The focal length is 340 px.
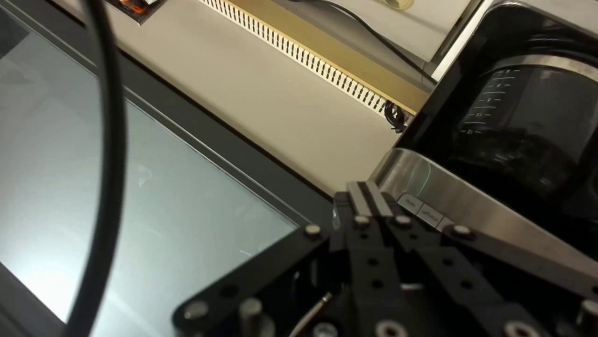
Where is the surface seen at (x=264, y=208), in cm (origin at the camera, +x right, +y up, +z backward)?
(-7.6, -8.4, -73.4)

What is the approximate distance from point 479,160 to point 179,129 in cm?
56.6

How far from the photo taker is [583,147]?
28.9 centimetres

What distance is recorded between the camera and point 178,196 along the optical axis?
75.3 centimetres

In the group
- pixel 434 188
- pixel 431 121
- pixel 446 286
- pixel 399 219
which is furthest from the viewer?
pixel 431 121

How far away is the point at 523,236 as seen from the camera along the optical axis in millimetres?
252

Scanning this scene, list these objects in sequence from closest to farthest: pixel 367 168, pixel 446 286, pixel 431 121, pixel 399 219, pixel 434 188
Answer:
pixel 446 286 → pixel 399 219 → pixel 434 188 → pixel 431 121 → pixel 367 168

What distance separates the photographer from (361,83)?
0.676m

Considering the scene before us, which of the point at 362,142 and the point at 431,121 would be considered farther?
the point at 362,142

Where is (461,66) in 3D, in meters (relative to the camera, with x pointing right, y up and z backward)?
(0.177, 0.113, -0.376)

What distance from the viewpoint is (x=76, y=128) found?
84.7 cm

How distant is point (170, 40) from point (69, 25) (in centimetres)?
23.9

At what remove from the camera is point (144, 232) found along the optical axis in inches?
28.99

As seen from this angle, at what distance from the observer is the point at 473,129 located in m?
0.326

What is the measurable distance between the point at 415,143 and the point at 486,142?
0.211 ft

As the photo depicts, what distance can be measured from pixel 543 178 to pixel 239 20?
69.2 cm

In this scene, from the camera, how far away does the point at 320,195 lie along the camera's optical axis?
0.654m

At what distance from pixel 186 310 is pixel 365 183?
10.4 centimetres

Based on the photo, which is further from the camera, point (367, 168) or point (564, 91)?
point (367, 168)

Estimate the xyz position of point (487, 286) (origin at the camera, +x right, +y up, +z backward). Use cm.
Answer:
(4.9, -3.0, -8.9)

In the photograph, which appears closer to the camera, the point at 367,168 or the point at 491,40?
the point at 491,40

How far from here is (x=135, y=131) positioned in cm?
80.1

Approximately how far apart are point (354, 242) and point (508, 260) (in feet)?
0.155
